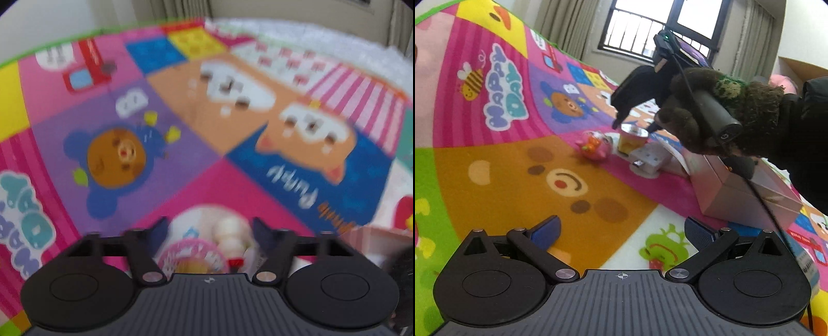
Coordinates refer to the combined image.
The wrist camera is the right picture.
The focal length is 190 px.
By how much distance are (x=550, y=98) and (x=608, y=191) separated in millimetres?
264

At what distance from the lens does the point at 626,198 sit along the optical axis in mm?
218

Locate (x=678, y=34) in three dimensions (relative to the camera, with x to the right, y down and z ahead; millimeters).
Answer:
(644, -1550, 1717)

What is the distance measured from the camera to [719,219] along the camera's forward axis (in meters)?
0.229

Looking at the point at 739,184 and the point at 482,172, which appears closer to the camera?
the point at 482,172

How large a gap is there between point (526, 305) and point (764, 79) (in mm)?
2561

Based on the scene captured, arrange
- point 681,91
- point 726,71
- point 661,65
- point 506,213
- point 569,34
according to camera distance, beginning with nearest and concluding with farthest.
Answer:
point 506,213 < point 681,91 < point 661,65 < point 569,34 < point 726,71

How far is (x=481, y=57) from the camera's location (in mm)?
177

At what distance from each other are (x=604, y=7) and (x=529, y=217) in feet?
7.150

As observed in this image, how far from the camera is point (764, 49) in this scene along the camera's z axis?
160.7 cm

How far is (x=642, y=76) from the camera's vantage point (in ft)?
0.782

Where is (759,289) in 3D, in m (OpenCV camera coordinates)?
(0.046, 0.039, 0.043)

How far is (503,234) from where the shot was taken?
12.6 cm

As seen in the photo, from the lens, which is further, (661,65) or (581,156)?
(581,156)

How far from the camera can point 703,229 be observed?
0.107m

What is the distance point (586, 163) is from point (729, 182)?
0.604 feet

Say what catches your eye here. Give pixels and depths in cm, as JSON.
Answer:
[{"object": "pink toy", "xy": [593, 147], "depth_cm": 24.3}, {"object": "small cup", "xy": [630, 142], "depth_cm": 30.4}, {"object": "play mat", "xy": [505, 181], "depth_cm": 17.0}, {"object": "container", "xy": [745, 191], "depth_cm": 20.3}, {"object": "pale block", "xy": [647, 160], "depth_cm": 28.4}]

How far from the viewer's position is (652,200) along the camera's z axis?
0.752ft
